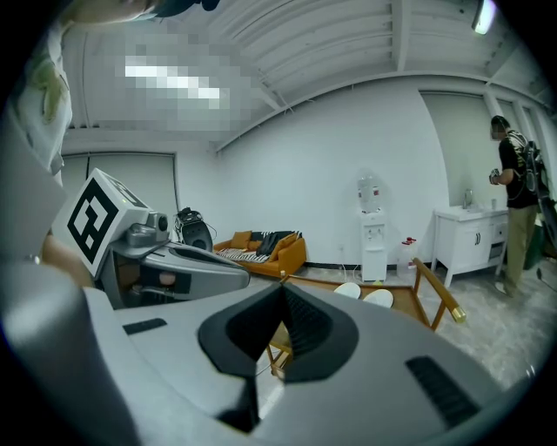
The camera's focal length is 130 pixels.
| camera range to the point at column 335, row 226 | 181 cm. |
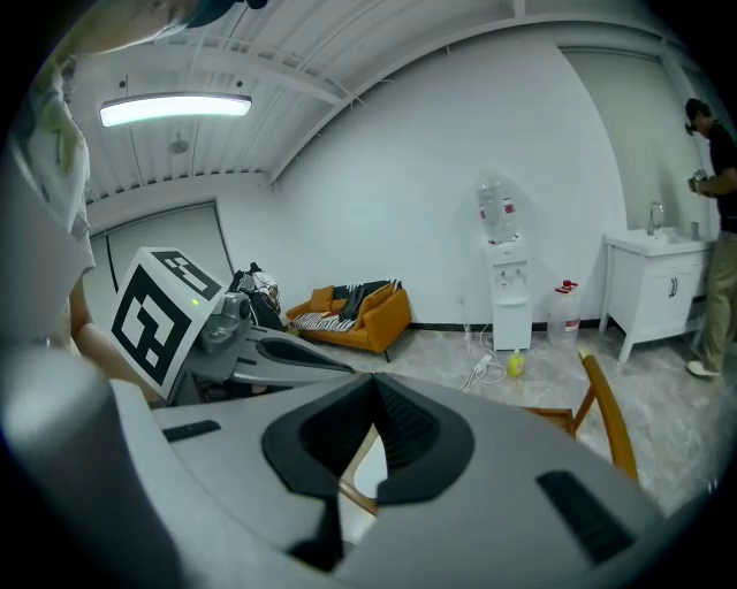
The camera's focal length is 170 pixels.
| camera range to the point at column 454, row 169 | 118 cm. |
